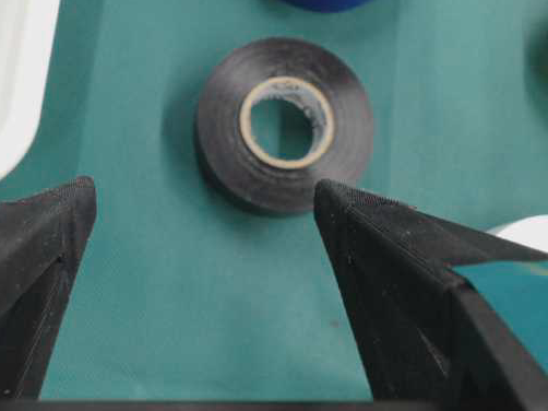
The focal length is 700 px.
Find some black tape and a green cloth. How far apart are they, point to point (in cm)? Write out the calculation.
Black tape: pixel (299, 71), depth ≈ 27.5 cm
Green cloth: pixel (204, 298), depth ≈ 26.8 cm
Difference in the image plane ≈ 9.6 cm
Depth difference = 27.5 - 26.8 = 0.7 cm
Distance = √(difference in the image plane² + depth difference²) = √(9.6² + 0.7²) = 9.6 cm
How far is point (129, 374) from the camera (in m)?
0.26
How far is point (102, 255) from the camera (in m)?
0.27
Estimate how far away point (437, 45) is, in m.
0.31
